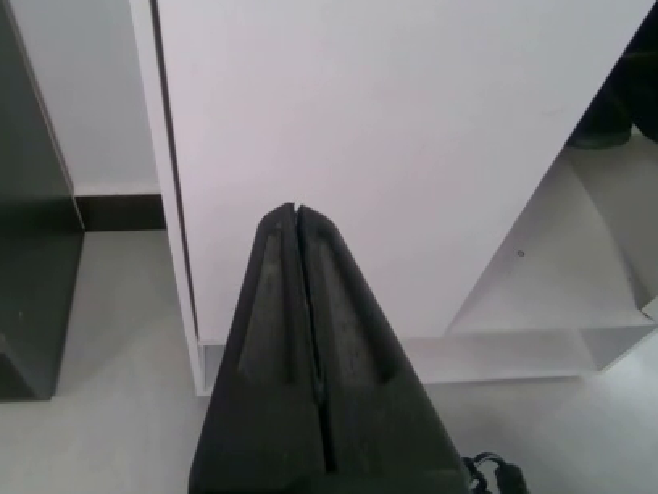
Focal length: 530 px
> What's the camera depth reading for pixel [107, 460]?
48.2 centimetres
> How far is the floor seen at [110, 320] from me, looking through this camera?
57.0 centimetres
> Please compare pixel [224, 181] and pixel [115, 31] and say which is nearer to the camera.
pixel [224, 181]
> More than 44 centimetres between the camera and pixel [515, 36]?
no
> quick q: pixel [33, 15] under 22 centimetres from the cam?
no
